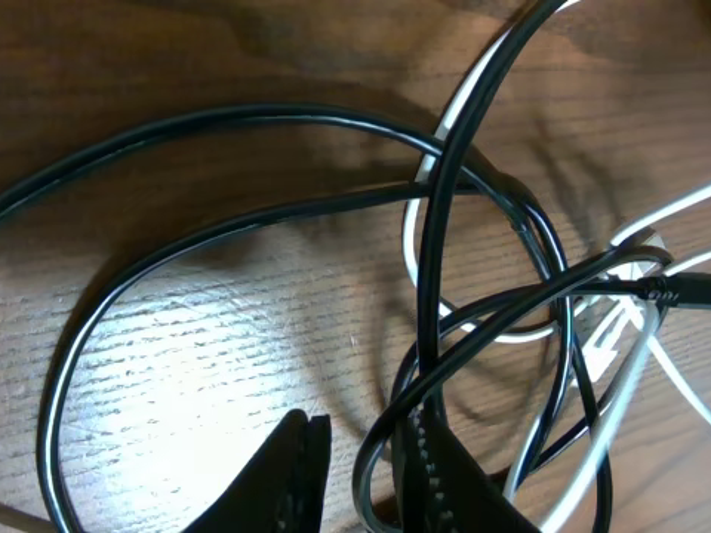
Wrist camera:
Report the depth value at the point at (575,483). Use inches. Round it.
8

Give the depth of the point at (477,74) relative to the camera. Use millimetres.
124

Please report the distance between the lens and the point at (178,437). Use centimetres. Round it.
13

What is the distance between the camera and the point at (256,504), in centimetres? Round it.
6

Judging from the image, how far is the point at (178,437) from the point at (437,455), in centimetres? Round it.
8

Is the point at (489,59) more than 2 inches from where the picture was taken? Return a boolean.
True

